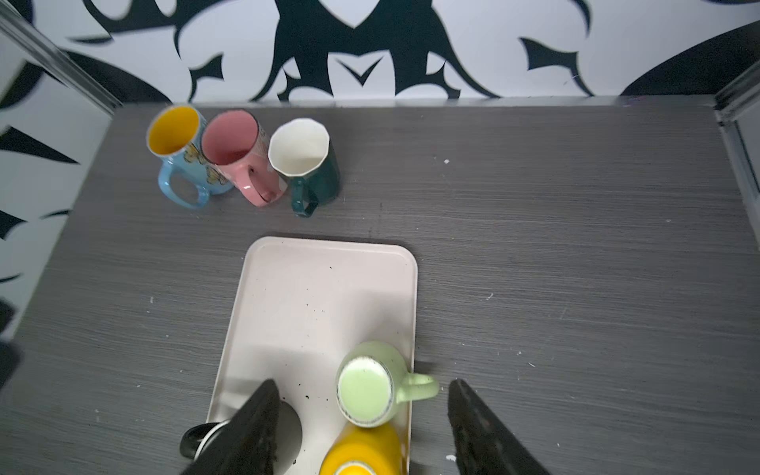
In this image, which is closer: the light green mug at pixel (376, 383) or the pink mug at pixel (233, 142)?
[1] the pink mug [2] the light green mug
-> 2
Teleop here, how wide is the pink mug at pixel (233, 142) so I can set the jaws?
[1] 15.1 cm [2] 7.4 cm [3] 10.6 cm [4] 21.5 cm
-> 2
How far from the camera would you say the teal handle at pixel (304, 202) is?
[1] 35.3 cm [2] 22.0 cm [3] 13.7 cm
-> 1
